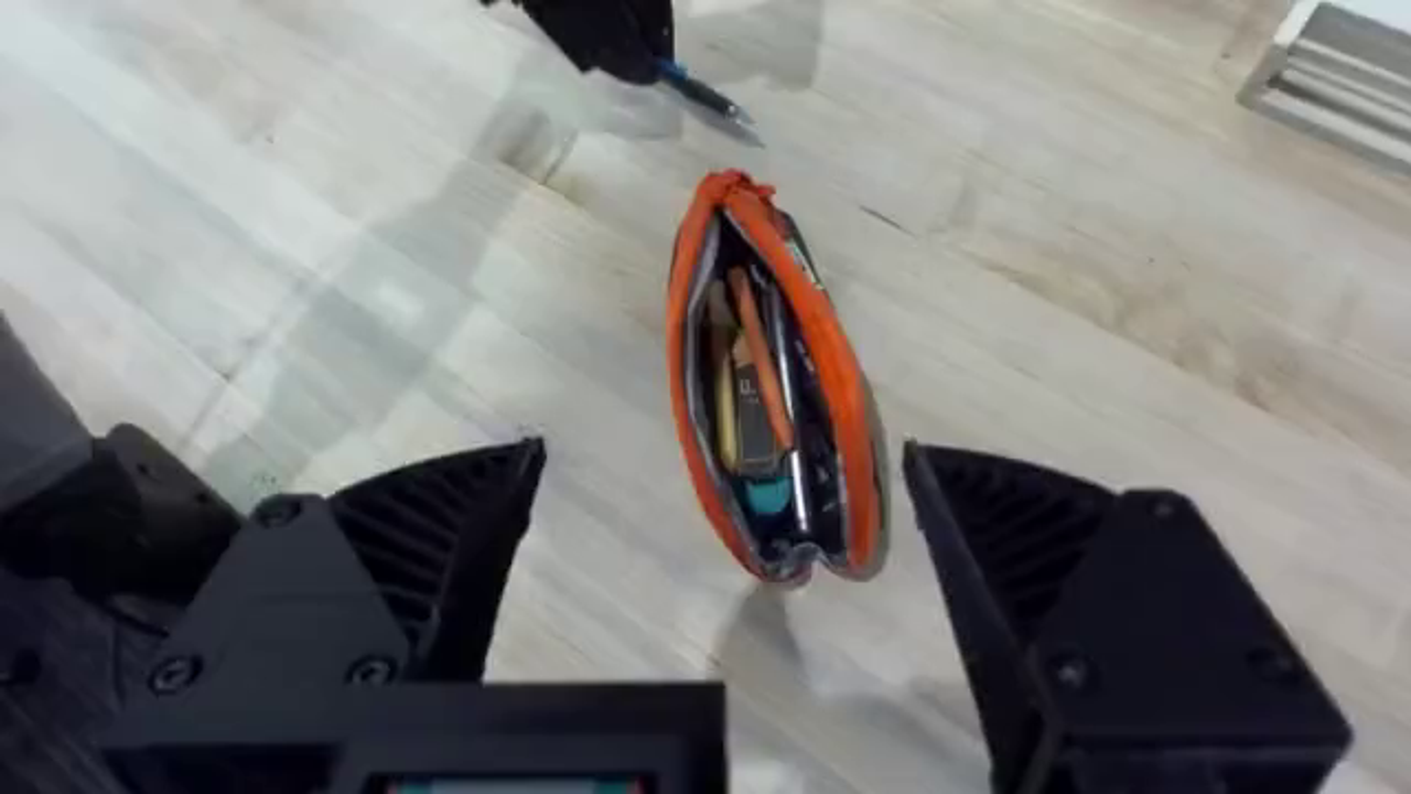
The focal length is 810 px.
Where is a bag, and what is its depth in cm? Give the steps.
Location: (772, 395)
Edges: (704, 179), (818, 559)
Size in the image = √((818 − 704)² + (559 − 179)²) = 397 px
Real size ≈ 20.8 cm
Depth = focal length × real size / size in the image = 810 × 20.8 / 397 = 42.4 cm
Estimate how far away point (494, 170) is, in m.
0.558
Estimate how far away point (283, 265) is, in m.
0.567
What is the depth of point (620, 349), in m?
0.504
